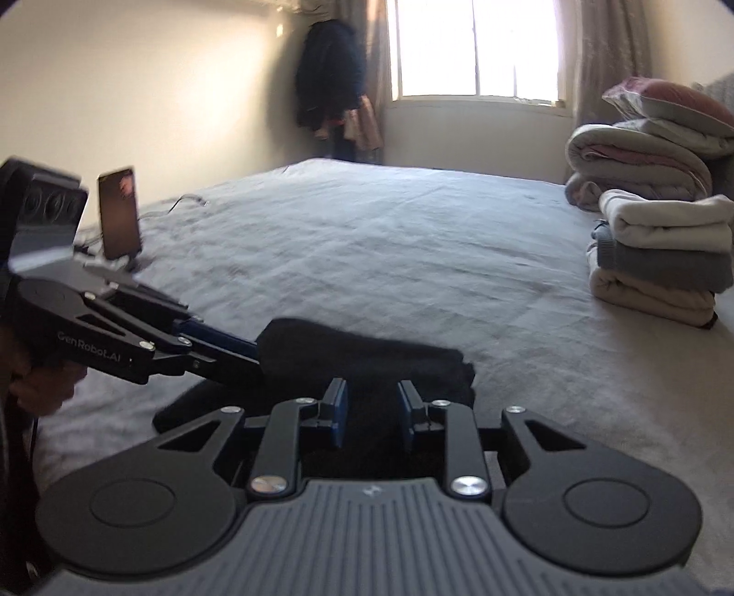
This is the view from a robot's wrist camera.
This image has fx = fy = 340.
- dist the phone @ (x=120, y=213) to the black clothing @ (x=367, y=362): 54.8cm
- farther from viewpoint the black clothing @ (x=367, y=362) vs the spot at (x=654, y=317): the spot at (x=654, y=317)
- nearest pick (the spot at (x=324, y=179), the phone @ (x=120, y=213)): the phone @ (x=120, y=213)
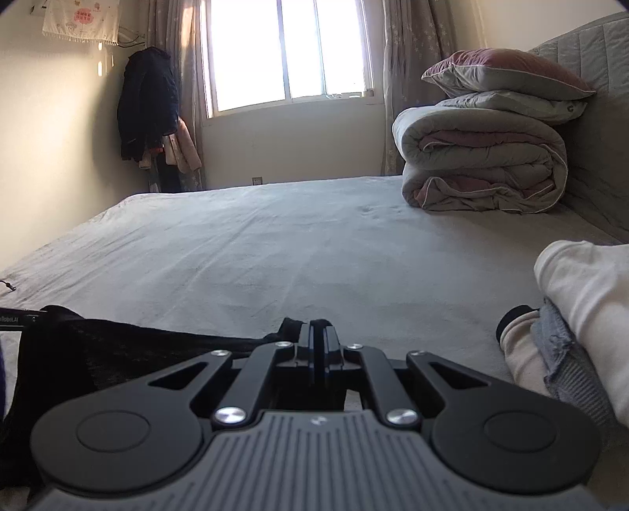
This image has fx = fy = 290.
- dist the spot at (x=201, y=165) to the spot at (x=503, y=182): 222.1cm
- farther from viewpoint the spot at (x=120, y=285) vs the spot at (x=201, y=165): the spot at (x=201, y=165)
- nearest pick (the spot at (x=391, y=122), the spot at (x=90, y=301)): the spot at (x=90, y=301)
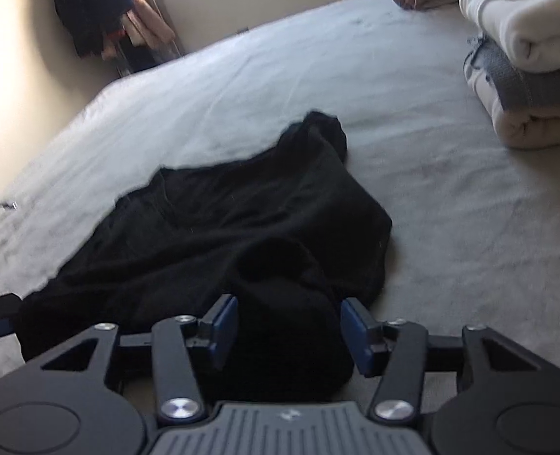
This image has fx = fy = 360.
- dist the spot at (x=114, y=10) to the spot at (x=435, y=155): 246.2cm
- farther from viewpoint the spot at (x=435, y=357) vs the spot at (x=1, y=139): the spot at (x=1, y=139)
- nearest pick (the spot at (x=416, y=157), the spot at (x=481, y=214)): the spot at (x=481, y=214)
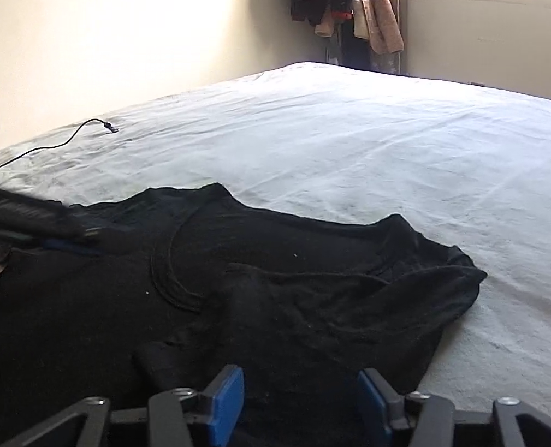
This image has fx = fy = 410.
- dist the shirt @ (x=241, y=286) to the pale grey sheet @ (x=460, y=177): 29.6cm
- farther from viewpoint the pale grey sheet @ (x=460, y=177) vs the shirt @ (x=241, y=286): the pale grey sheet
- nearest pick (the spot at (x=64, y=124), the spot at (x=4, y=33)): the spot at (x=4, y=33)
